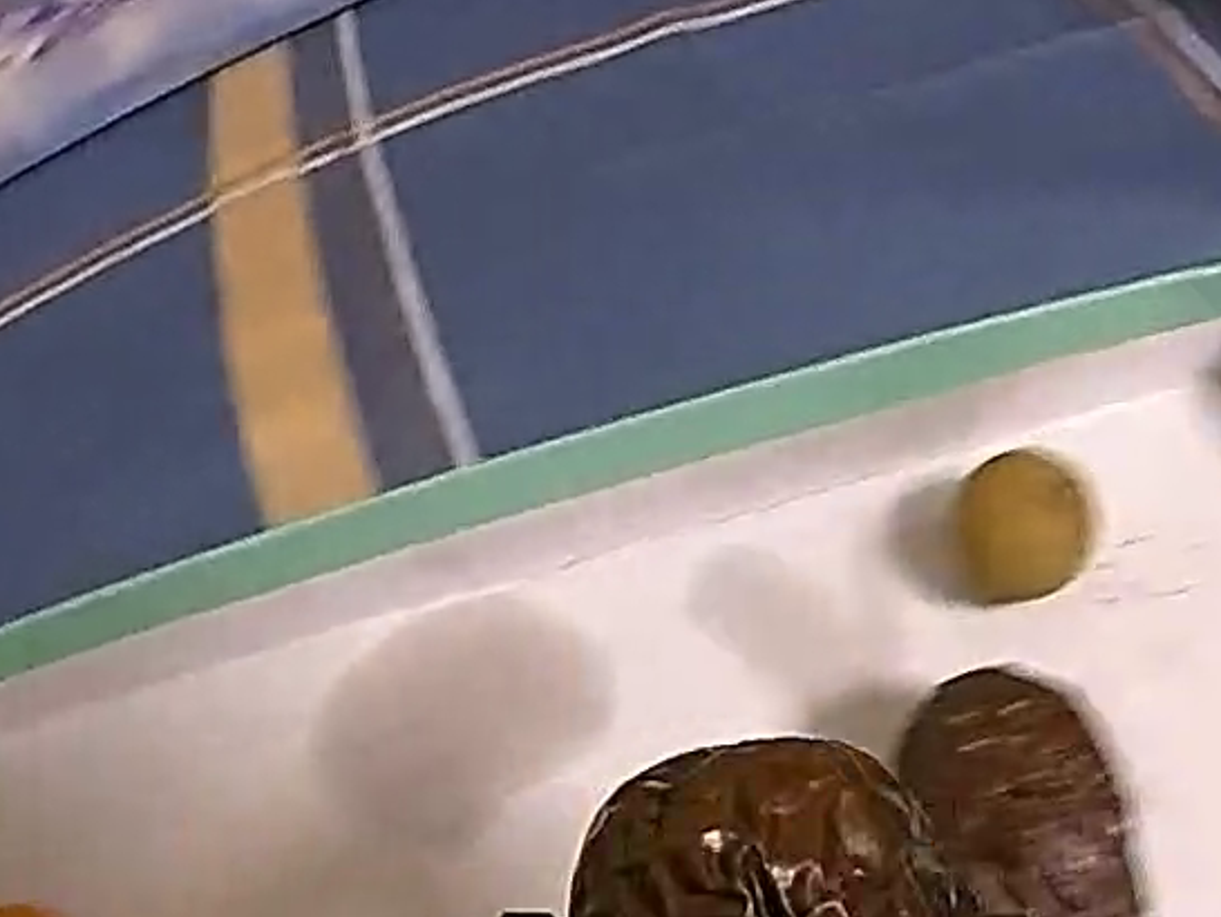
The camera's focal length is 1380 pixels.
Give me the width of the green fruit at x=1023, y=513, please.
about 2.4cm

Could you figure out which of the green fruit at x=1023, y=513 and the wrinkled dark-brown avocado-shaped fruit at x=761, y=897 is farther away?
the green fruit

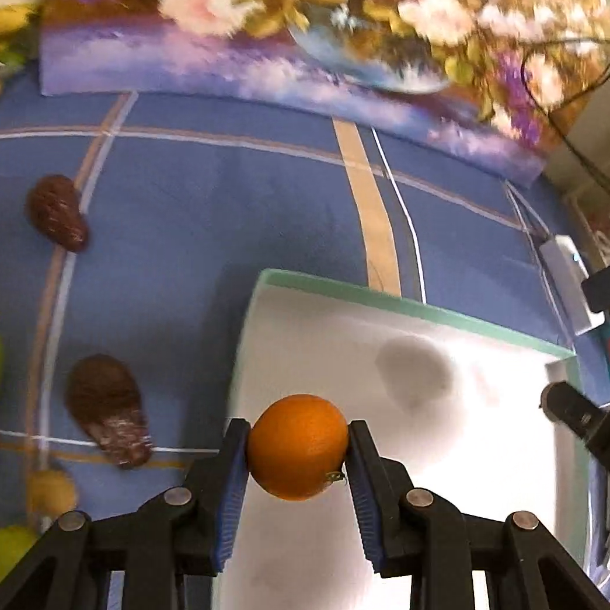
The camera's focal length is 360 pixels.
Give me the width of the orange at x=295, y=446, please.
about 2.9cm

